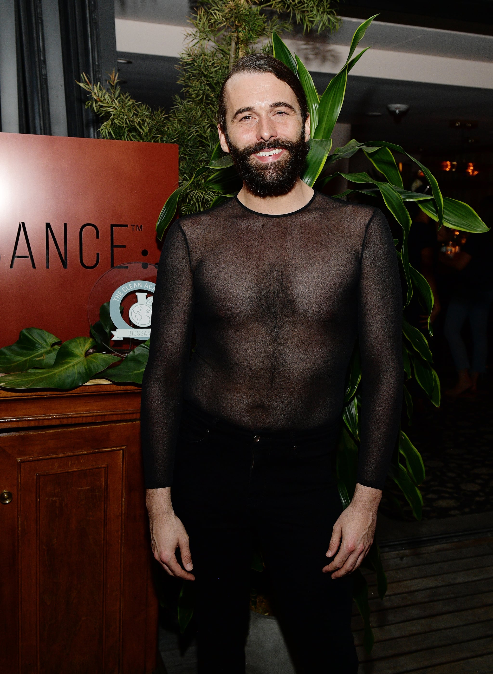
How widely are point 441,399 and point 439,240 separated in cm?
396

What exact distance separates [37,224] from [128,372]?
0.56m

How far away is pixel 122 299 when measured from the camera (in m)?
1.58

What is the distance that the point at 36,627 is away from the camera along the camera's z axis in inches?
58.1

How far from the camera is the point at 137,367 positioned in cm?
148

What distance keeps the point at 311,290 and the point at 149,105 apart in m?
5.61

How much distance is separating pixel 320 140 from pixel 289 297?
467mm

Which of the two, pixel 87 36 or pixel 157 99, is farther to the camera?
pixel 157 99

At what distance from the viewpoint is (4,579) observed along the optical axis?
4.70 feet

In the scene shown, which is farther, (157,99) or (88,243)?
(157,99)

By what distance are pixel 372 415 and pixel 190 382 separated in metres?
0.40

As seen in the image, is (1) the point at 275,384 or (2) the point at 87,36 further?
(2) the point at 87,36

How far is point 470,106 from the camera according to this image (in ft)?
19.0

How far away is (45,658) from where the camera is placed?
59.1 inches

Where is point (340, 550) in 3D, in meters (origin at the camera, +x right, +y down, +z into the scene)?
(0.19, 0.42, 1.13)

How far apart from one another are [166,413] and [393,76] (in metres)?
3.79

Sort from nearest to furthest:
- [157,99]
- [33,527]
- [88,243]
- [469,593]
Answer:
[33,527]
[88,243]
[469,593]
[157,99]

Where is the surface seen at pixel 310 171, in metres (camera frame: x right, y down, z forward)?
(0.15, -0.40, 1.37)

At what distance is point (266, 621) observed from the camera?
5.31ft

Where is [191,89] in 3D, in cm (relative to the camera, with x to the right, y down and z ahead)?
(-18, -81, 185)

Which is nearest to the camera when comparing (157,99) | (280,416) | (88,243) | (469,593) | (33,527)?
(280,416)

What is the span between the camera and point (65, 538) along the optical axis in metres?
1.48

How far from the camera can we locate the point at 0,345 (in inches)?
66.1
